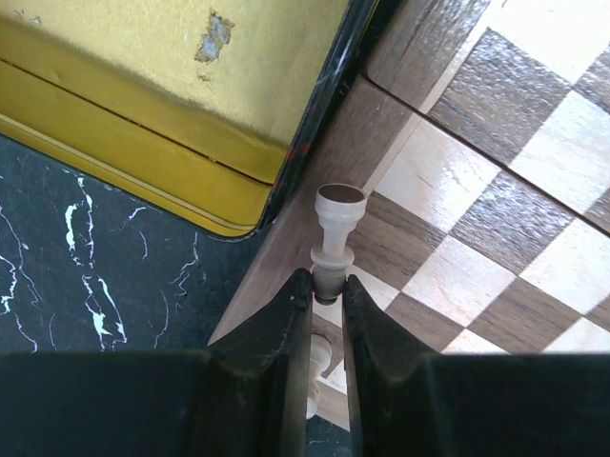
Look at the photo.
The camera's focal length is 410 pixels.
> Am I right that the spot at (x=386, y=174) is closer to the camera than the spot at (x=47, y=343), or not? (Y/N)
Y
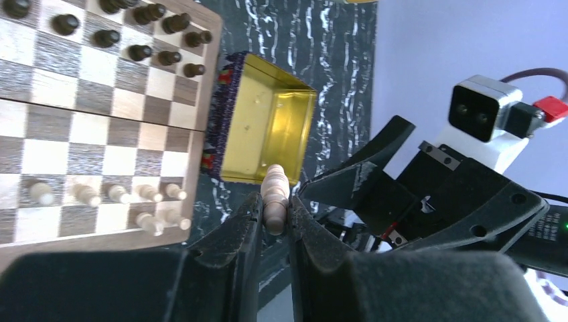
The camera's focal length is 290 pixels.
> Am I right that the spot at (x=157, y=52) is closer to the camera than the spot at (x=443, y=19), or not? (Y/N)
Y
